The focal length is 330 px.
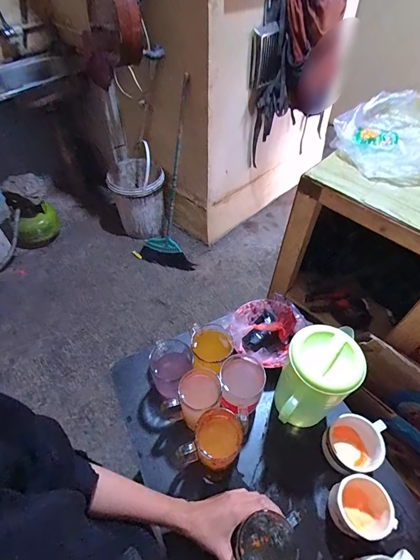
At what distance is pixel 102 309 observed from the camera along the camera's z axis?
162.4 centimetres

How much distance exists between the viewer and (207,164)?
158.6 centimetres

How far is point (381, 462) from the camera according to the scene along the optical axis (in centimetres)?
51.6

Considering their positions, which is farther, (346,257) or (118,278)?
(118,278)

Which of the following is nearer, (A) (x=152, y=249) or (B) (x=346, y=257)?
(B) (x=346, y=257)

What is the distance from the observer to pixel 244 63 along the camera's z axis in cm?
149.0

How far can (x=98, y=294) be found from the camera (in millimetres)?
1678

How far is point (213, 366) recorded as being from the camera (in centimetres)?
56.7

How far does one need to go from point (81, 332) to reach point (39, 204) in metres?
0.788

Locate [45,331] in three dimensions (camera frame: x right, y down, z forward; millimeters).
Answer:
(-796, 248, 1575)

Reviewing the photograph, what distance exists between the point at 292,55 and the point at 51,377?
1.826 m

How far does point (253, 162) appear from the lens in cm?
181.4

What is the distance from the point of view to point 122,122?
1.926 m

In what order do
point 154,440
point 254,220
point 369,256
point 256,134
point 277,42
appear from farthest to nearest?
point 254,220 > point 256,134 > point 277,42 > point 369,256 > point 154,440

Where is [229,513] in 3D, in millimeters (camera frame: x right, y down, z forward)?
(27, 325, 456)

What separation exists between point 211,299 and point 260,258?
402 mm

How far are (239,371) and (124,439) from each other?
856 millimetres

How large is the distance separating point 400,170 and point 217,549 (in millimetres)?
669

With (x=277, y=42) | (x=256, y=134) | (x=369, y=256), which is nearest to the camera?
(x=369, y=256)

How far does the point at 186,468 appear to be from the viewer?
569 millimetres

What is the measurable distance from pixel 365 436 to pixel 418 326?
22.7 centimetres

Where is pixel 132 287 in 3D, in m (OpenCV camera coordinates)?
(-0.403, 0.041, 1.699)
